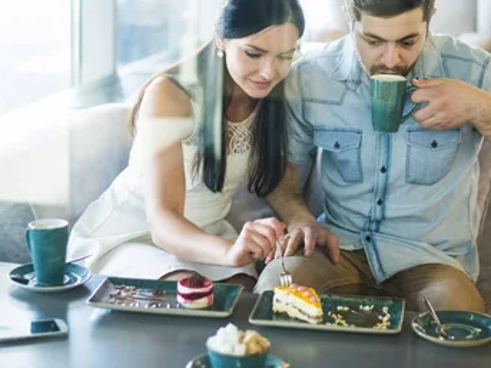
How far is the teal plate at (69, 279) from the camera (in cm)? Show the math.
Edge pixels: (8, 276), (91, 276)
Physical span ≈ 10.8 cm
Apparent span = 91 − 8 = 83 px
Focal length ≈ 1040 px
Distance from the camera = focal length × physical span ÷ apparent span = 1040 × 10.8 ÷ 83 = 135.3 cm
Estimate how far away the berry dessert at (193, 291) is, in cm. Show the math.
Edge pixels: (176, 291), (214, 291)
Physical span ≈ 4.5 cm
Apparent span = 214 − 176 = 38 px
Distance from the camera = focal length × physical span ÷ apparent span = 1040 × 4.5 ÷ 38 = 123.2 cm
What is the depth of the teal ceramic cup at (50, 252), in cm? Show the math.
Edge pixels: (47, 218), (47, 286)
Physical span ≈ 8.6 cm
Apparent span = 286 − 218 = 68 px
Distance from the camera = focal length × physical span ÷ apparent span = 1040 × 8.6 ÷ 68 = 131.5 cm
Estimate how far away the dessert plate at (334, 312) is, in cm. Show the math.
Edge pixels: (253, 308), (404, 317)
Physical span ≈ 18.1 cm
Apparent span = √((404 − 253)² + (317 − 308)²) = 151 px
Distance from the camera = focal length × physical span ÷ apparent span = 1040 × 18.1 ÷ 151 = 124.7 cm
